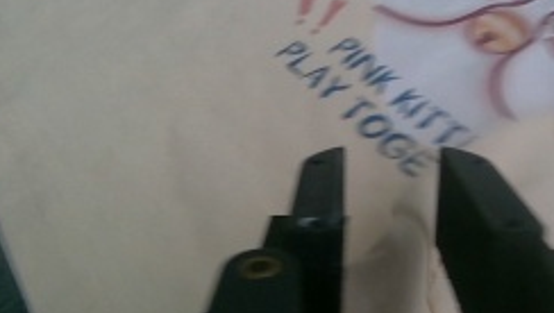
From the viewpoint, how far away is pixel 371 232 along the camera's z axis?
0.150 m

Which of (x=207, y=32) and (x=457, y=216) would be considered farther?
(x=207, y=32)

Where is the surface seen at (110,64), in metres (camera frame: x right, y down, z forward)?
(-0.064, -0.036, 0.202)

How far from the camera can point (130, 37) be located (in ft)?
0.684

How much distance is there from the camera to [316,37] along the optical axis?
0.195 m

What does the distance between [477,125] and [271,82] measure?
0.077 metres

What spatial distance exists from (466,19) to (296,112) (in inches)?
3.15

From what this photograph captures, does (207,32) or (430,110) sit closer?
(430,110)

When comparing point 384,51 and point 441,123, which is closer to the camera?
point 441,123

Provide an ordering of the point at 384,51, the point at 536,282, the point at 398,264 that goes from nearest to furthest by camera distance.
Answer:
the point at 536,282
the point at 398,264
the point at 384,51

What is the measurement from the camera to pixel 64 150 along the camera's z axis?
18.3 cm

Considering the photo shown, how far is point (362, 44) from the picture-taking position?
7.49 inches

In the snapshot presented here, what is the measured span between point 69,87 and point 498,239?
173 millimetres

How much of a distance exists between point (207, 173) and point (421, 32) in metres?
0.098

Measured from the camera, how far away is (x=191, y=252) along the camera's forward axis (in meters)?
0.156

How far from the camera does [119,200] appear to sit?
170 millimetres

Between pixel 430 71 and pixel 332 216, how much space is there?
0.382ft

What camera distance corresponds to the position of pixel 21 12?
8.85 inches

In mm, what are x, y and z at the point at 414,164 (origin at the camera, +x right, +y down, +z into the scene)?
(46, 3, 160)

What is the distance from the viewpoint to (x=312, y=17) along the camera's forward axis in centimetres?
20.1

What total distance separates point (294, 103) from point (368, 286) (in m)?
0.072

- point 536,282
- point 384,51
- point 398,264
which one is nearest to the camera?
point 536,282

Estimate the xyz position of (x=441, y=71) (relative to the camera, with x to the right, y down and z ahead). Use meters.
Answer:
(0.061, -0.032, 0.178)
